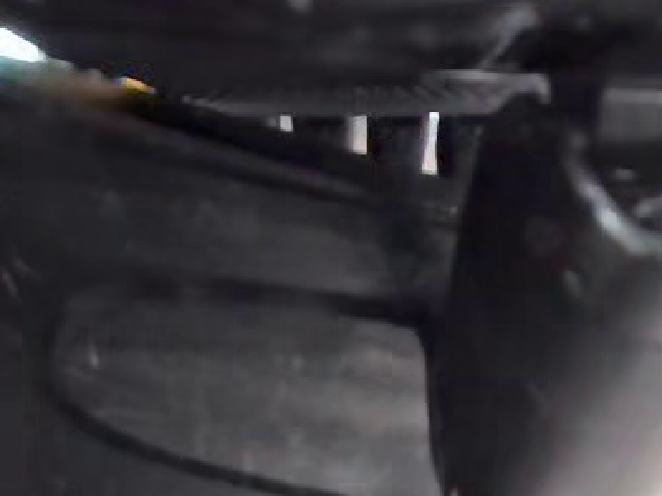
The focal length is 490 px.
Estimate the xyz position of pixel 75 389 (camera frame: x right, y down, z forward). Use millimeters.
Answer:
(-41, 23, 85)

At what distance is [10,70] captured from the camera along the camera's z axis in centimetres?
8.0

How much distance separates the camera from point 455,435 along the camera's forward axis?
0.215 feet

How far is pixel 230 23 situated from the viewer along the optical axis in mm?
50

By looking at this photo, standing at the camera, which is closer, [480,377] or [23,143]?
[480,377]

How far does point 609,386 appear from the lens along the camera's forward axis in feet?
0.154

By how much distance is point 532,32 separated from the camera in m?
0.049

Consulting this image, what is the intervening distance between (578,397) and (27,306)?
0.080m

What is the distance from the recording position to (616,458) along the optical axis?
2.05 inches

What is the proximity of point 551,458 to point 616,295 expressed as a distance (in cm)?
2.2

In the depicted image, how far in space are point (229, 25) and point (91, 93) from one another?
41 mm

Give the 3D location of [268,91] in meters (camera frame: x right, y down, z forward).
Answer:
(-0.008, -0.020, 0.062)

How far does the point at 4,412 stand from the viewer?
0.085 metres

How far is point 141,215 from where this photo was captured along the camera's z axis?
8.1 centimetres

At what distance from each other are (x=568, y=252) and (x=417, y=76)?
28 millimetres

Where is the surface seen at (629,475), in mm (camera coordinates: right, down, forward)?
(32, 24, 53)

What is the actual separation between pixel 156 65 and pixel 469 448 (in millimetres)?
61

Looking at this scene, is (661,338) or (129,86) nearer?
(661,338)

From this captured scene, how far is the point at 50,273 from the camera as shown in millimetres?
82

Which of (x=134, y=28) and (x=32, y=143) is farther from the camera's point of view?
(x=32, y=143)
